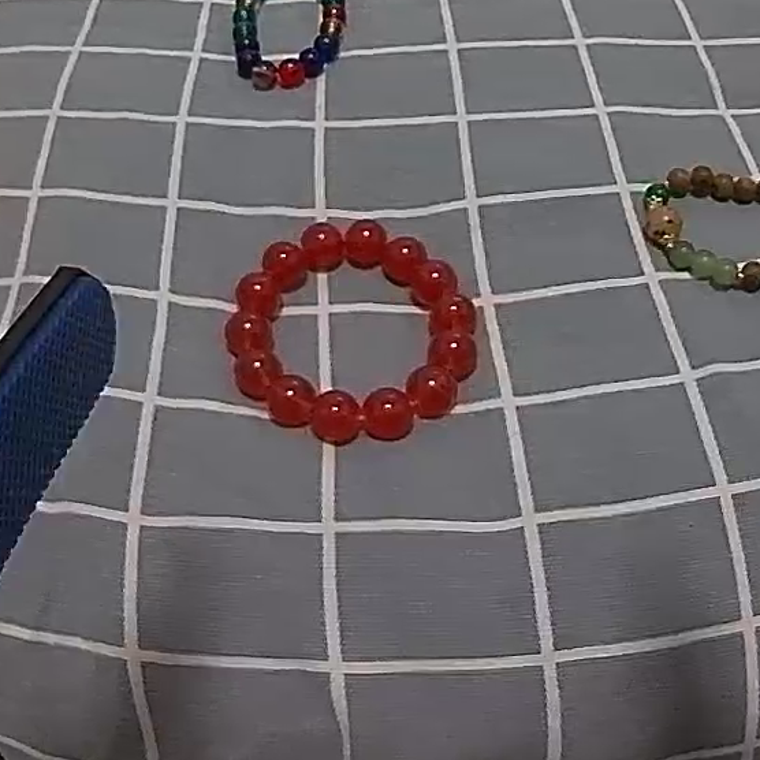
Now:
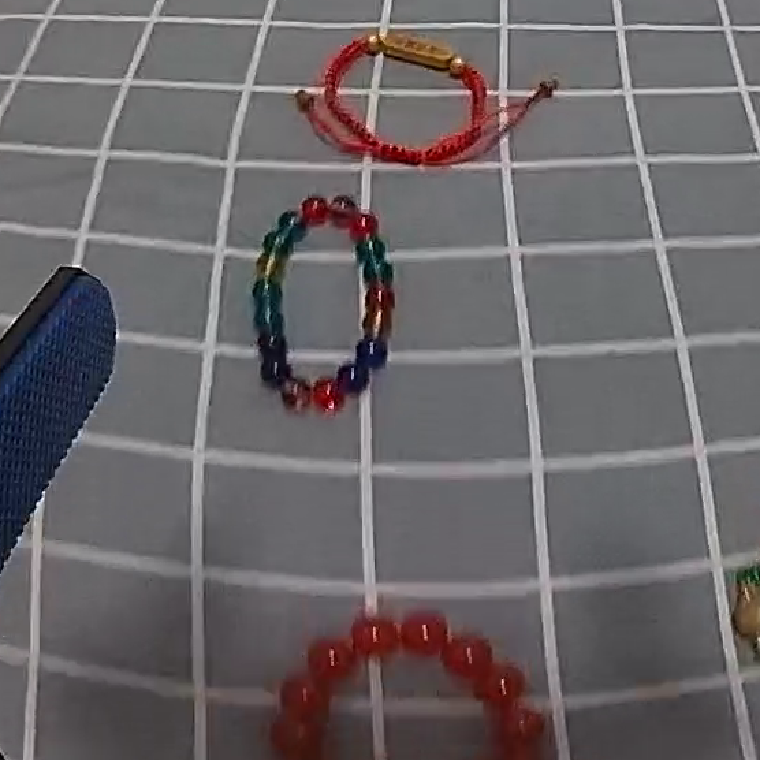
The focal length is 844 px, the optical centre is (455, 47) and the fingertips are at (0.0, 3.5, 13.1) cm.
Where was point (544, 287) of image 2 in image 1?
[467, 11]
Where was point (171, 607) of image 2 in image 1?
[147, 236]
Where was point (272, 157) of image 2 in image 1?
out of view
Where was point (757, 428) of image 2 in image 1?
[652, 102]
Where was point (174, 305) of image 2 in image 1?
[170, 30]
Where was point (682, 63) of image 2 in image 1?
out of view
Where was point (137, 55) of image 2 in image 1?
out of view
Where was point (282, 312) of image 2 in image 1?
[256, 26]
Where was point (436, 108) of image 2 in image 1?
out of view
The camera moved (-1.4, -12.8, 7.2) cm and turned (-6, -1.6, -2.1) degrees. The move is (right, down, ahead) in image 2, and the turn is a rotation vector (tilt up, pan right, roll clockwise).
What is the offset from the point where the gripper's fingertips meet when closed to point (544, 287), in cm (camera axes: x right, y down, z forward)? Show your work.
Match in image 1: (467, 11)
Lens distortion: small
With the camera's turn undone = (467, 11) rotated by (6, 1.6, 2.1) degrees = (494, -77)
Shift in y = -77 − 287 = -364 px
Pixels from centre = -77 − 47 = -124 px
Depth = (focal length × move down − pixels from centre × move ahead) / shift = (844 × (-12.8) − (-124) × 7.2) / (-364) = (-10803.2 − (-892.8)) / (-364) = -9910.4 / (-364) = 27.2 cm
Right of the camera ≈ 3.0 cm
Down from the camera ≈ 8.0 cm
Offset = (right, down, depth) − fingertips = (3.0, 8.0, 27.2) − (0.0, 3.5, 13.1) = (3.0, 4.5, 14.1) cm
If I closed now, would that point be between the fingertips? no
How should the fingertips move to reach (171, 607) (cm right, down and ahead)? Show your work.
Match in image 1: (147, 236)
Lens distortion: too large to triangulate
Depth by eye ≈ 18.6 cm
Right of the camera ≈ -7.9 cm
Down from the camera ≈ 15.5 cm
Offset = (right, down, depth) − fingertips = (-7.9, 15.5, 18.6) − (0.0, 3.5, 13.1) = (-7.9, 12.0, 5.5) cm
If I closed now, would that point be between the fingertips? no
